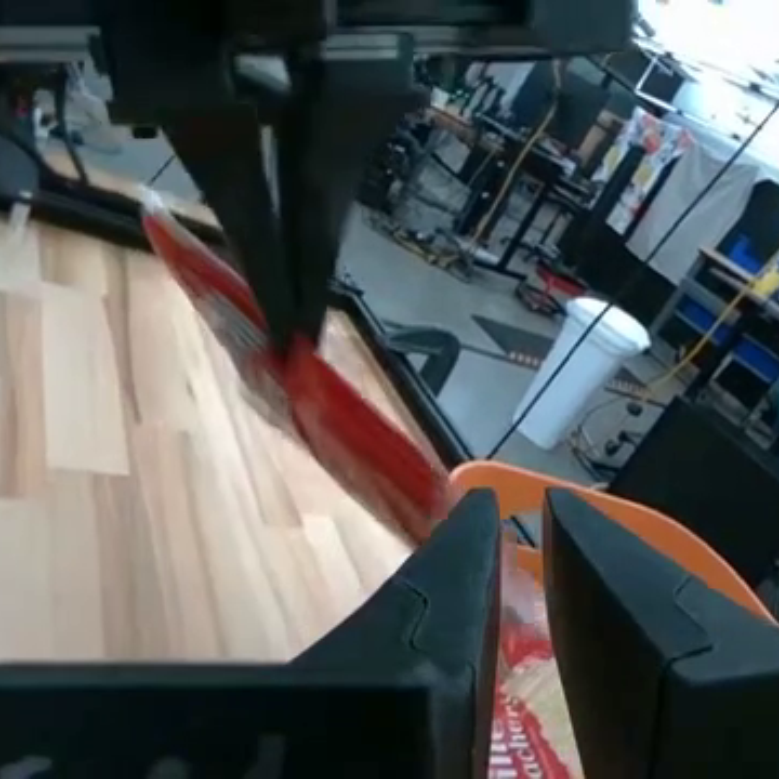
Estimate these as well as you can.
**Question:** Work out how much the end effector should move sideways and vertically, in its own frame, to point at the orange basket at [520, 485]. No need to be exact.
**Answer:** 2 centimetres right, 11 centimetres down

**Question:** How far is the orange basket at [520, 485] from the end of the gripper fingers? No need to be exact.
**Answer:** Approximately 24 centimetres

